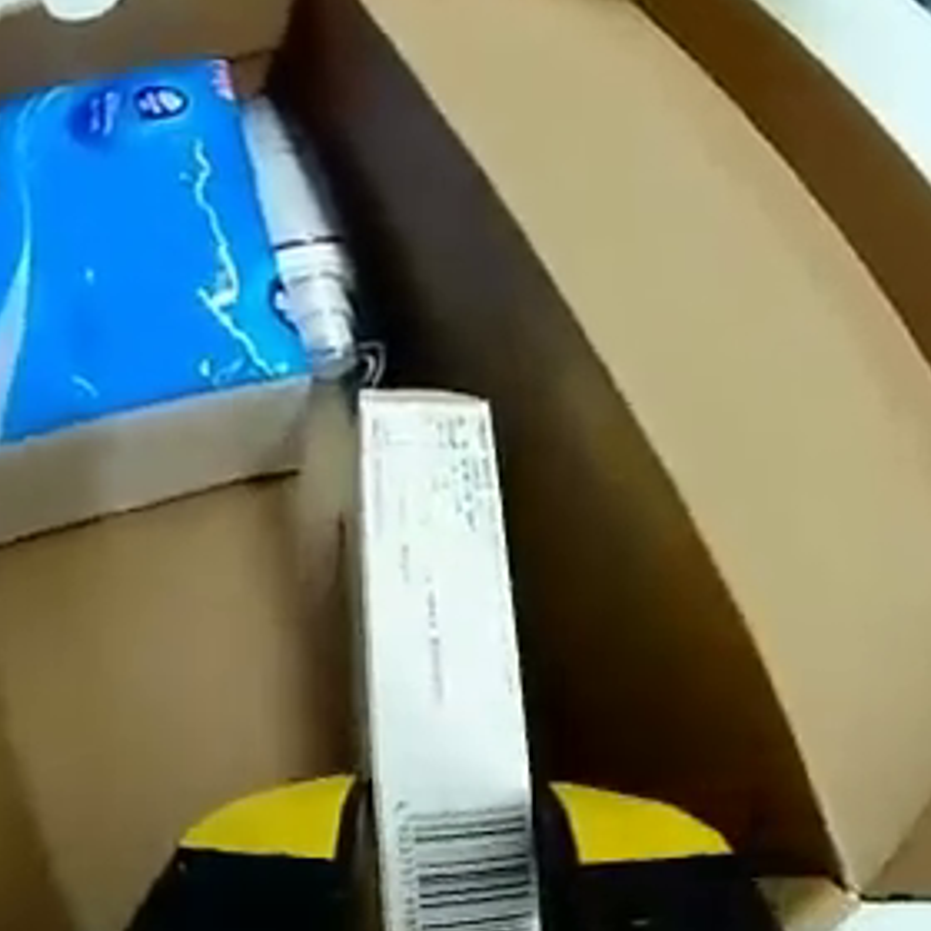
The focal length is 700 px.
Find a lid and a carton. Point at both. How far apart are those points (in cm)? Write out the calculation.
Lid: pixel (706, 360), depth ≈ 13.5 cm
Carton: pixel (433, 626), depth ≈ 12.6 cm
Gap across the image ≈ 7.6 cm
Depth gap = 13.5 - 12.6 = 0.9 cm
Distance = sqrt(gap across the image^2 + depth gap^2) = sqrt(7.6^2 + 0.9^2) = 7.7 cm
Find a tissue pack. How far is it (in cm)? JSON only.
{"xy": [108, 277], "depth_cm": 15.3}
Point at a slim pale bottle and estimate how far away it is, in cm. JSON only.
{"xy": [307, 244], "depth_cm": 19.9}
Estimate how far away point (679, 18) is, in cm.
23.5
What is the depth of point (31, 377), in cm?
14.0
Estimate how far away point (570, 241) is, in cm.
13.7
